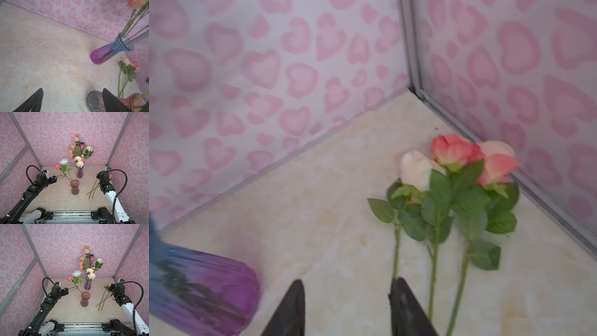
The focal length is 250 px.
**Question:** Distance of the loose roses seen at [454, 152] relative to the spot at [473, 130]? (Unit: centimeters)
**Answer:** 17.2

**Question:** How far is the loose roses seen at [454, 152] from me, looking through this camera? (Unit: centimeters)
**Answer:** 40.8

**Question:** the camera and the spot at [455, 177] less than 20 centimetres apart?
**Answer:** Nope

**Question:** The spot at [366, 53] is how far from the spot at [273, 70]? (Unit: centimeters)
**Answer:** 19.3

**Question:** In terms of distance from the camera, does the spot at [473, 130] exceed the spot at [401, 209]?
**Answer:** Yep

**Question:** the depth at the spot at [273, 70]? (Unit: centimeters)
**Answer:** 45.6

